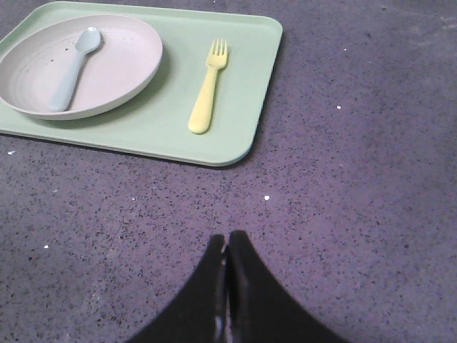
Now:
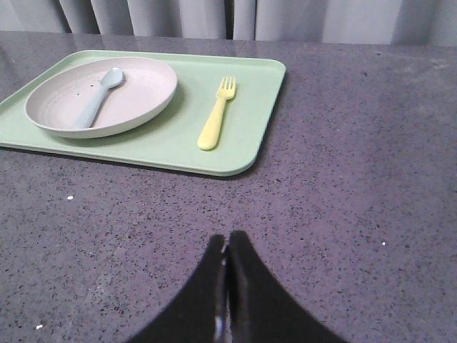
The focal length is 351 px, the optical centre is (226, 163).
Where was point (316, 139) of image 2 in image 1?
[315, 119]
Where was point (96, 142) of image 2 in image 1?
[76, 124]
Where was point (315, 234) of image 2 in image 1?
[314, 232]
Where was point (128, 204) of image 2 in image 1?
[117, 199]
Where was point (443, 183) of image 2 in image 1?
[445, 172]
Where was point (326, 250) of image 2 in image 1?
[325, 251]
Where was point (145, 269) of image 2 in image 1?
[140, 274]
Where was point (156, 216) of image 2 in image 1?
[148, 212]
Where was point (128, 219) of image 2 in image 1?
[119, 217]
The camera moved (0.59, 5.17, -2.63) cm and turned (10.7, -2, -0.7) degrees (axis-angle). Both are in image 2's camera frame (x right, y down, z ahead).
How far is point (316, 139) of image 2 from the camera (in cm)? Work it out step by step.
In image 1: (315, 119)
Lens distortion: small
With the camera's turn undone = (315, 119) rotated by (-10.7, 2, 0.7) degrees = (328, 186)
Disparity in y = 186 - 139 = 47 px
Pixels from centre = 186 - 163 = 23 px
Depth = (focal length · move down - pixels from centre · move ahead) / disparity = (351 · 5.17 - 23 · (-2.63)) / 47 = (1814.67 - (-60.49)) / 47 = 1875.16 / 47 = 39.9 cm
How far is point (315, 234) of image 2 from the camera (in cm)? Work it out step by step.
In image 1: (314, 232)
Lens distortion: small
With the camera's turn undone = (314, 232) rotated by (-10.7, 2, 0.7) degrees = (331, 306)
Disparity in y = 306 - 234 = 72 px
Pixels from centre = 306 - 163 = 143 px
Depth = (focal length · move down - pixels from centre · move ahead) / disparity = (351 · 5.17 - 143 · (-2.63)) / 72 = (1814.67 - (-376.09)) / 72 = 2190.76 / 72 = 30.4 cm
